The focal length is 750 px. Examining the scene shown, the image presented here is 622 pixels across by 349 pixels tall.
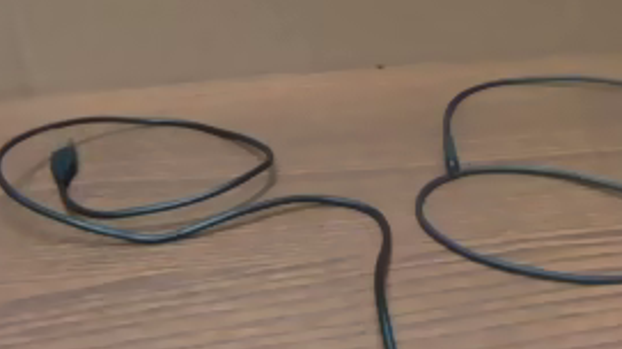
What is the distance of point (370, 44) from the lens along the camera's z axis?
0.626 meters

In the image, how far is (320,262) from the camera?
0.414 metres

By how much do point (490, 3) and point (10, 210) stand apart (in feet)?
1.325

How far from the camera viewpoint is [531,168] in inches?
18.87

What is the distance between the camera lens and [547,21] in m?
0.628

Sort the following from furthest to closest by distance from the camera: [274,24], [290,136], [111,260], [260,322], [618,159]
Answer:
[274,24] → [290,136] → [618,159] → [111,260] → [260,322]

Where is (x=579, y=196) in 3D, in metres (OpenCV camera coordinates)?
(0.163, 0.013, 0.454)

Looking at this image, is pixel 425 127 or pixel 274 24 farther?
pixel 274 24

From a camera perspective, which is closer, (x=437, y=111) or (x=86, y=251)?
(x=86, y=251)

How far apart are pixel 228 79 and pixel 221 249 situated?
9.34 inches

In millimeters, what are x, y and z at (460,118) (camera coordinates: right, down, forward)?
(110, -42, 547)

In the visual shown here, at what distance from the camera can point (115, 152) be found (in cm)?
52.9

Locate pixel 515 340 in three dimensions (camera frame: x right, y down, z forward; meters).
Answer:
(0.096, 0.077, 0.356)

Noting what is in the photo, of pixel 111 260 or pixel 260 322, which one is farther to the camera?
pixel 111 260

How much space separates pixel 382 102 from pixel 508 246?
0.194 metres

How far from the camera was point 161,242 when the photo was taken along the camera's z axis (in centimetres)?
43.7

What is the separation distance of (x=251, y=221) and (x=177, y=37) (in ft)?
0.739

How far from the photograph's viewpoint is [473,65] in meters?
0.628

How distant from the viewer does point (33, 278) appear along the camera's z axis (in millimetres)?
415

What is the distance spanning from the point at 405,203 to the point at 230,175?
118mm

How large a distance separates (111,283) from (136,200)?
0.079 meters

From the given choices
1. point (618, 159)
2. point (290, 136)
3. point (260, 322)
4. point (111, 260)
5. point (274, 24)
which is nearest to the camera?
point (260, 322)

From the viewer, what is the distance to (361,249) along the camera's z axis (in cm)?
42.2
